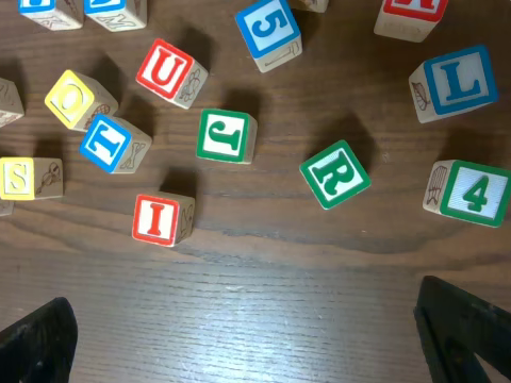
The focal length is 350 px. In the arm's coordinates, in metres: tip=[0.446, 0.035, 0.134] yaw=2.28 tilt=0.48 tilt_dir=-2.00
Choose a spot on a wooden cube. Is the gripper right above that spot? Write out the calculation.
Wooden cube: at (165, 209)
Spot straight below the gripper: (280, 243)
Offset right in the picture ≈ -0.069 m
Offset up in the picture ≈ 0.024 m
Picture right, in the arm's axes = (cos(yaw), sin(yaw)) = (cos(2.28), sin(2.28)) = (-0.651, 0.759)
Picture up, in the arm's axes = (-sin(yaw), cos(yaw)) = (-0.759, -0.651)
Move = offset right × picture right + offset up × picture up = -0.069 × (-0.651, 0.759) + 0.024 × (-0.759, -0.651) = (0.027, -0.068) m
New position = tip + move = (0.446, 0.035) + (0.027, -0.068) = (0.473, -0.033) m
Length of the move = √(0.027² + (-0.068)²) = 0.073 m
Lined up (within 0.02 m)? 0.073 ≥ 0.02, so no
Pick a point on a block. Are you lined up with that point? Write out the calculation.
Block: at (454, 88)
Spot straight below the gripper: (280, 243)
Offset right in the picture ≈ 0.093 m
Offset up in the picture ≈ 0.089 m
Picture right, in the arm's axes = (cos(yaw), sin(yaw)) = (cos(2.28), sin(2.28)) = (-0.651, 0.759)
Picture up, in the arm's axes = (-sin(yaw), cos(yaw)) = (-0.759, -0.651)
Move = offset right × picture right + offset up × picture up = 0.093 × (-0.651, 0.759) + 0.089 × (-0.759, -0.651) = (-0.128, 0.013) m
New position = tip + move = (0.446, 0.035) + (-0.128, 0.013) = (0.318, 0.048) m
Length of the move = √((-0.128)² + 0.013²) = 0.129 m
Lined up (within 0.02 m)? 0.129 ≥ 0.02, so no
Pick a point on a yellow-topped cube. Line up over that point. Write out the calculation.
Yellow-topped cube: at (30, 176)
Spot straight below the gripper: (280, 243)
Offset right in the picture ≈ -0.171 m
Offset up in the picture ≈ 0.045 m
Picture right, in the arm's axes = (cos(yaw), sin(yaw)) = (cos(2.28), sin(2.28)) = (-0.651, 0.759)
Picture up, in the arm's axes = (-sin(yaw), cos(yaw)) = (-0.759, -0.651)
Move = offset right × picture right + offset up × picture up = -0.171 × (-0.651, 0.759) + 0.045 × (-0.759, -0.651) = (0.077, -0.159) m
New position = tip + move = (0.446, 0.035) + (0.077, -0.159) = (0.523, -0.124) m
Length of the move = √(0.077² + (-0.159)²) = 0.177 m
Lined up to begin with (within 0.02 m)? 0.177 ≥ 0.02, so no
